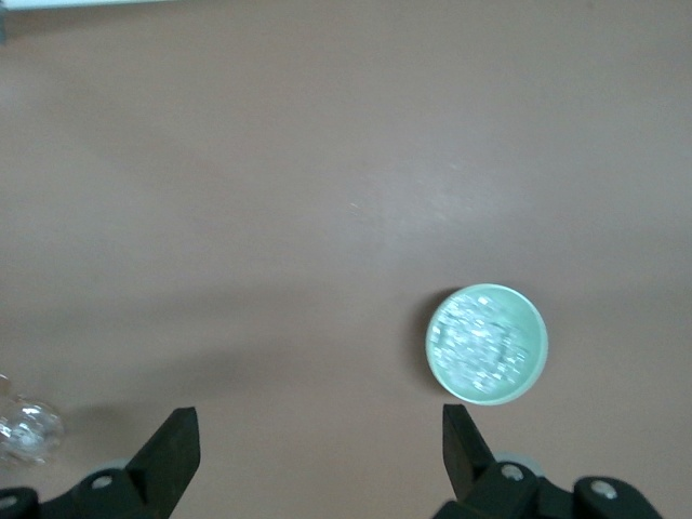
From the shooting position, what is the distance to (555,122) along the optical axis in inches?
20.14

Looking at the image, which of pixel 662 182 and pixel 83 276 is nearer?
pixel 83 276

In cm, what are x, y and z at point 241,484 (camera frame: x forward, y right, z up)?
(50.6, -13.0, -27.3)

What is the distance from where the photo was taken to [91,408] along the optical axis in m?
0.494

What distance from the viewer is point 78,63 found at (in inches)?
18.89

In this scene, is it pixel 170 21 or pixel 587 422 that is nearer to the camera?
pixel 170 21

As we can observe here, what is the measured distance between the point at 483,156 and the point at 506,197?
0.189 feet

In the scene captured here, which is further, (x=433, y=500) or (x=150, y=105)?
(x=433, y=500)

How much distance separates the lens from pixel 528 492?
9.7cm

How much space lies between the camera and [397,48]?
1.635 ft

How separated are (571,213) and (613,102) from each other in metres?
0.148

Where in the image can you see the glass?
[25, 430]

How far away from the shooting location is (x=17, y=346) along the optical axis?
0.487 metres

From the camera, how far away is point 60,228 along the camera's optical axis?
1.592 ft

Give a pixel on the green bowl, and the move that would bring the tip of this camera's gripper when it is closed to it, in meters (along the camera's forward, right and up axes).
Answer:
(536, 324), offset (0.307, 0.224, -0.012)

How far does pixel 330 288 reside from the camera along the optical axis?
19.84 inches

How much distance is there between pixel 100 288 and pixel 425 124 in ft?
1.421

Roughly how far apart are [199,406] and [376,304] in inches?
9.67

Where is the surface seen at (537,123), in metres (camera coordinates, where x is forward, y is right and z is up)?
(0.511, 0.233, 0.169)
